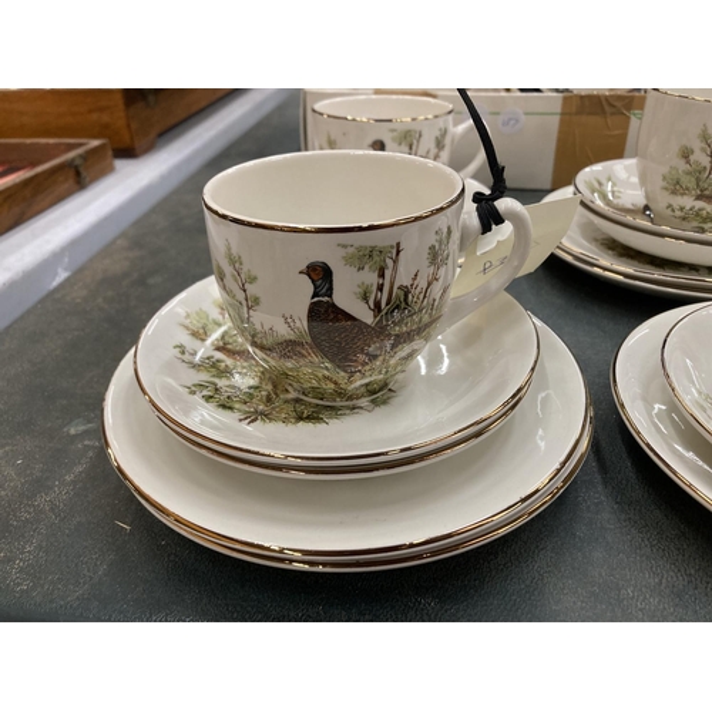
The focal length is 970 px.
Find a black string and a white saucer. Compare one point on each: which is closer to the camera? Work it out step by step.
Black string: at (494, 170), depth: about 34.5 cm
White saucer: at (369, 501), depth: about 30.7 cm
Compare the depths: 30.7 < 34.5
Answer: white saucer
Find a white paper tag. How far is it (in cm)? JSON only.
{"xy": [501, 244], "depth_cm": 38.3}
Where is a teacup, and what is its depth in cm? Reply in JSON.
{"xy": [345, 265], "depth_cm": 30.9}
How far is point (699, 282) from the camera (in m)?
0.42
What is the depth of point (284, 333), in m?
0.33
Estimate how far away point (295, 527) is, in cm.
29.6
